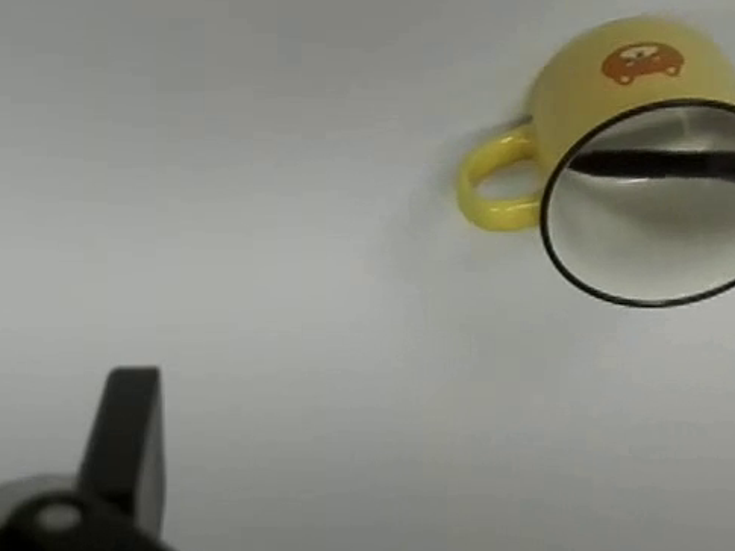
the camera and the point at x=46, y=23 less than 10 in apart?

no

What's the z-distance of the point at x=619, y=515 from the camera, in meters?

0.685 m

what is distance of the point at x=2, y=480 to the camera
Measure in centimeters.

67.1 cm

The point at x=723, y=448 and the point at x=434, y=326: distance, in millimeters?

188 mm

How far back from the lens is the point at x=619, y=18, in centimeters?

48.1 cm

